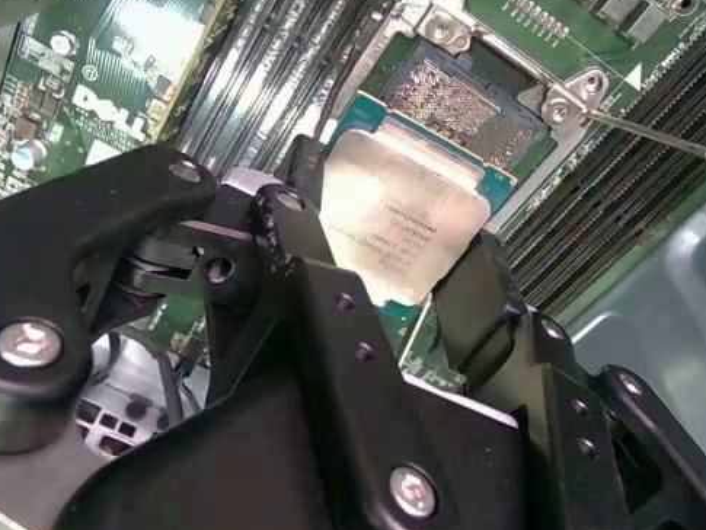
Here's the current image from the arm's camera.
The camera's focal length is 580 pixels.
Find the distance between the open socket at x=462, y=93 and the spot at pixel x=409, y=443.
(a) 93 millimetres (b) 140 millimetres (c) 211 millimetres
b

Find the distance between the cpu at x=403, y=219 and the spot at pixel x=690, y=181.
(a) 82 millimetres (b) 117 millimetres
b

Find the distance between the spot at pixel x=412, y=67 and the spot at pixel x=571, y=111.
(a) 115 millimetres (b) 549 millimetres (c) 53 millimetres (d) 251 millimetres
c

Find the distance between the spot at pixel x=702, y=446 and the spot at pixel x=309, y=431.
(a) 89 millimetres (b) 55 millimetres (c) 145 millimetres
c

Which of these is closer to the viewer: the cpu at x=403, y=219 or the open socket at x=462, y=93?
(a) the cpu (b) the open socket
a

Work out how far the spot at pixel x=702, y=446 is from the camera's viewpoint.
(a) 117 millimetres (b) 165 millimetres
b

